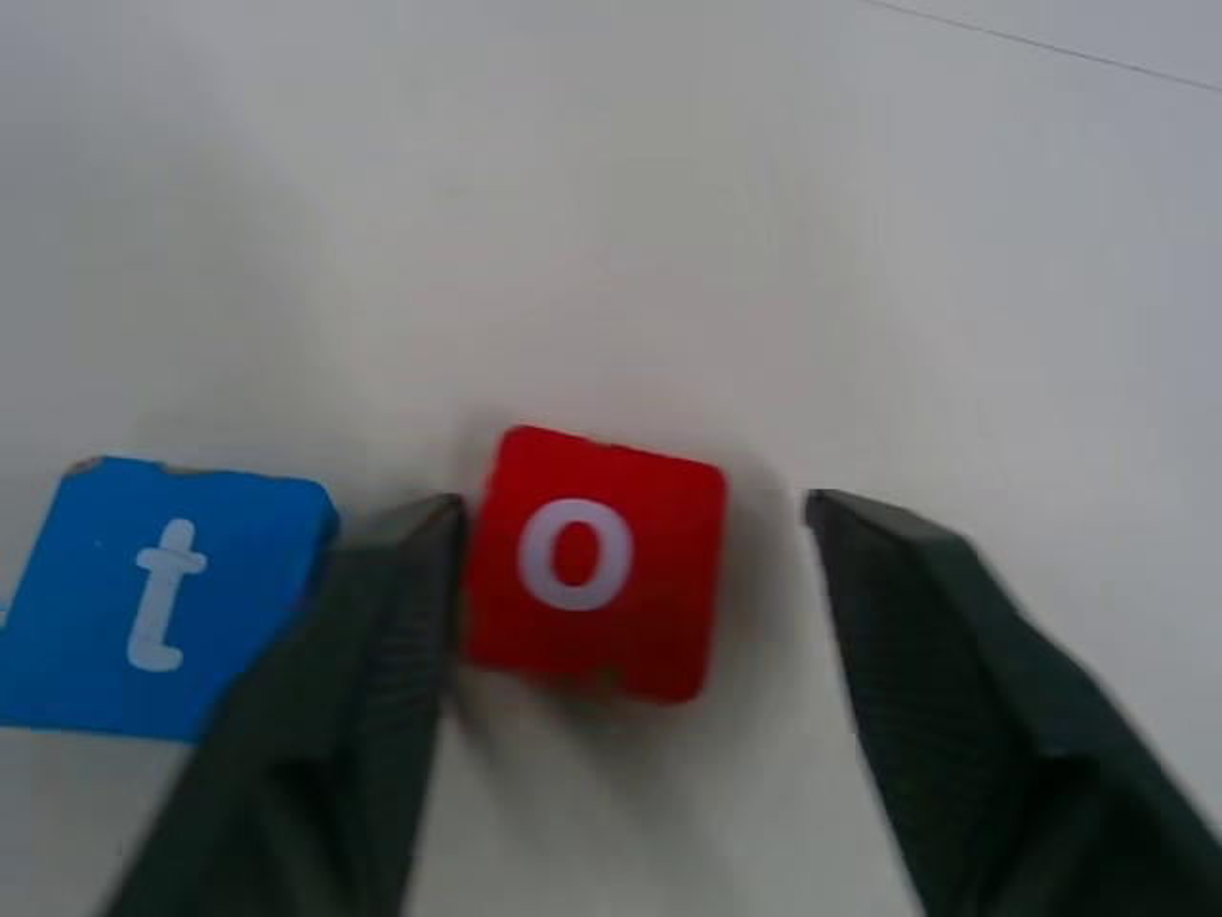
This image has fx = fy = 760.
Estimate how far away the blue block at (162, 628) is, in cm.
9.6
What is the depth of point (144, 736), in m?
0.090
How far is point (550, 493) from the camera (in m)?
0.107
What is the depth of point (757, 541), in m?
0.120
